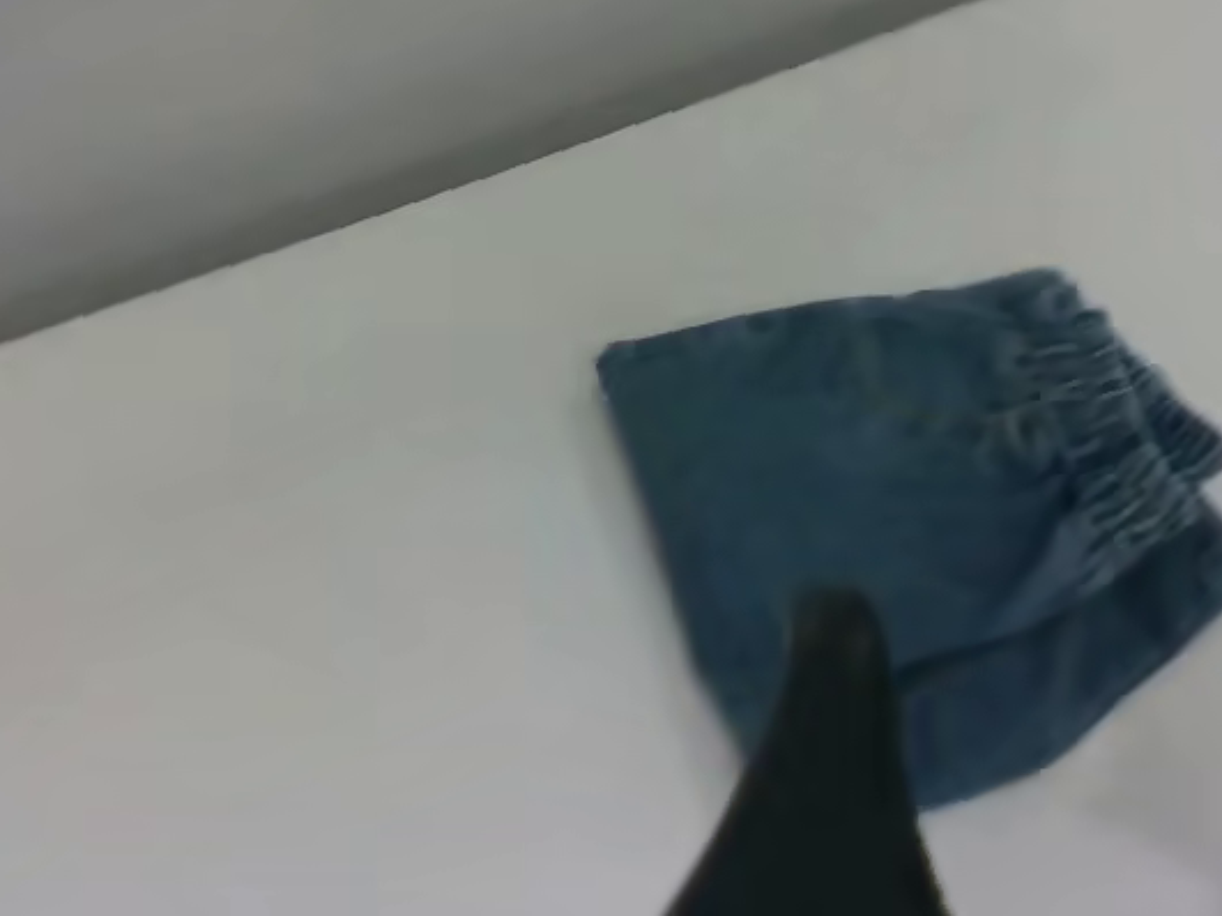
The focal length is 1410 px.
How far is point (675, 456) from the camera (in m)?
0.67
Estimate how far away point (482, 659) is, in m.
0.64
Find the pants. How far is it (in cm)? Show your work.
Location: (900, 479)
Edge pixels: (672, 596), (1207, 482)
Apparent size = √((1207 − 672)² + (596 − 482)²) = 547 px
Actual size ≈ 25.2 cm
Distance = focal length × actual size / apparent size = 1410 × 25.2 / 547 = 65.0 cm
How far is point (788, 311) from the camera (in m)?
0.70
